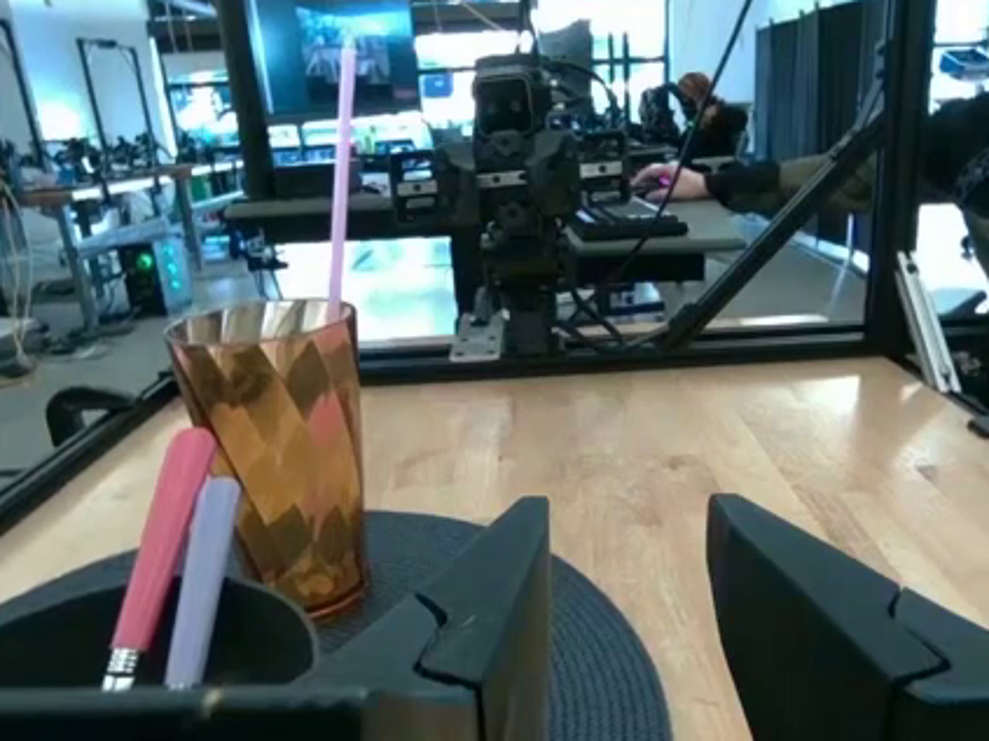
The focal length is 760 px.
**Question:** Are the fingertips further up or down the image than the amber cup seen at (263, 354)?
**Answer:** down

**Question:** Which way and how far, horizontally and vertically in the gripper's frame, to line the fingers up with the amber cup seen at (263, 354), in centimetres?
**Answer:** 14.1 left; 4.5 down

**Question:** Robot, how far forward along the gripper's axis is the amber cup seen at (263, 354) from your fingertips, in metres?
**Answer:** 0.226

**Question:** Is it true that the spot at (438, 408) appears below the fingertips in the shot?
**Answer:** no

